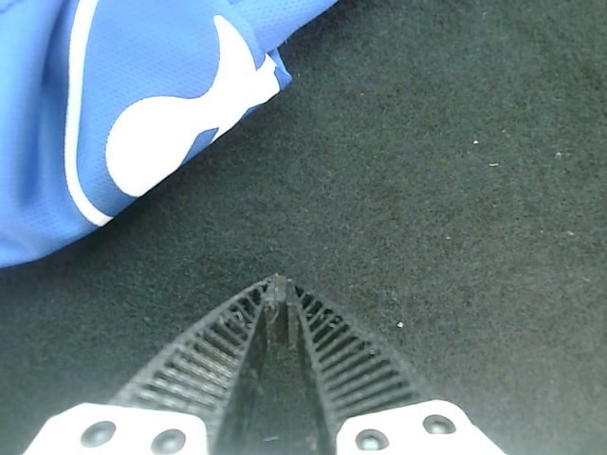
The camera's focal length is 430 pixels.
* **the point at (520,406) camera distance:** 0.156 meters
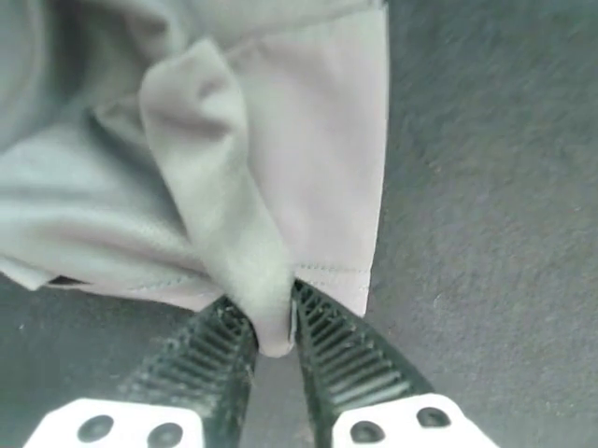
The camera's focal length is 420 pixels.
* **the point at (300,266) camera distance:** 0.148 meters
